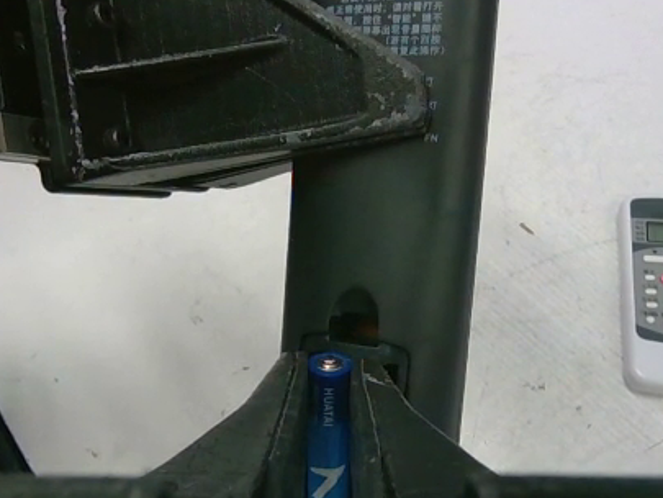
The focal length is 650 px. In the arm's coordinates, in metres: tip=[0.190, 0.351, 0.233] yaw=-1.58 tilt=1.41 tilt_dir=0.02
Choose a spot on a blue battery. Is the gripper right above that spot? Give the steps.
Blue battery: at (328, 367)
Going straight down, the gripper lands at: (327, 372)
Offset right in the picture ≈ 0.002 m
Offset up in the picture ≈ -0.002 m
Picture right, in the arm's axes = (cos(yaw), sin(yaw)) = (cos(-1.58), sin(-1.58)) = (-0.009, -1.000)
Picture up, in the arm's axes = (-sin(yaw), cos(yaw)) = (1.000, -0.009)
Move = offset right × picture right + offset up × picture up = 0.002 × (-0.009, -1.000) + (-0.002) × (1.000, -0.009) = (-0.002, -0.002) m
Goal = tip + move = (0.190, 0.351) + (-0.002, -0.002) = (0.188, 0.349) m
Distance to move = √((-0.002)² + (-0.002)²) = 0.003 m
Lined up (within 0.02 m)? 0.003 < 0.02, so yes
